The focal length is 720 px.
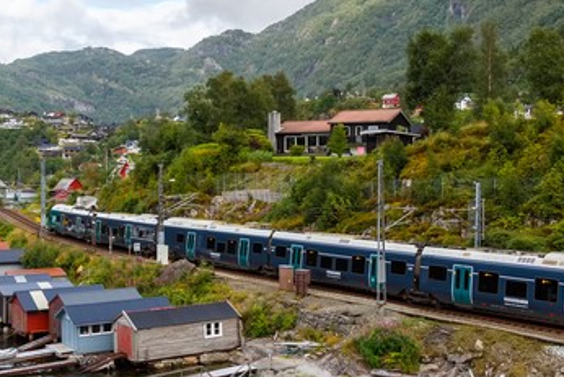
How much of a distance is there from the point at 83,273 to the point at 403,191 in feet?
93.3

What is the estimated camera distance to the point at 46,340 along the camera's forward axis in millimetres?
45780

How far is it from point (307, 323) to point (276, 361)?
4.26 metres

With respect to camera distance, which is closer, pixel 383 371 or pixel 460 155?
pixel 383 371

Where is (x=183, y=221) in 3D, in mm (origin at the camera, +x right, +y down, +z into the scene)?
(-8341, 2764, 60088)

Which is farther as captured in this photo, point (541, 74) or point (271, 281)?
point (541, 74)

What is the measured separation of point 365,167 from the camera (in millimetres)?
67548

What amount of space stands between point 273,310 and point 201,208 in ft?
102

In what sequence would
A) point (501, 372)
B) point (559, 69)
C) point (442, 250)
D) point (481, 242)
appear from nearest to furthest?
point (501, 372) → point (442, 250) → point (481, 242) → point (559, 69)

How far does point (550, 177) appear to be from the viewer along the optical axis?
51477 mm

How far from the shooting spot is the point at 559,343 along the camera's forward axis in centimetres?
3372

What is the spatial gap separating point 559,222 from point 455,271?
36.6ft

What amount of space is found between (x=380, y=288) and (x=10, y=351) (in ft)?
73.8

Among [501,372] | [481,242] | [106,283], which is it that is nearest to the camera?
[501,372]

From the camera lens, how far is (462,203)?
180 ft

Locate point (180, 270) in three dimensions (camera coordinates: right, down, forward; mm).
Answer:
(-7827, 6232, 54571)

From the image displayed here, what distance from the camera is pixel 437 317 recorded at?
38.8 meters

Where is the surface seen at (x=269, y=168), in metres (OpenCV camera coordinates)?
(-1.48, -2.09, 78.99)

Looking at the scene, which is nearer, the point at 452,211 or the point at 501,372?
the point at 501,372

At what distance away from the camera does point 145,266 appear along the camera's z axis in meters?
57.6

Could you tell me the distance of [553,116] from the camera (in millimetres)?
61777

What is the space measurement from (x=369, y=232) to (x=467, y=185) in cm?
867

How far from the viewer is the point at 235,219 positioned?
70604 mm
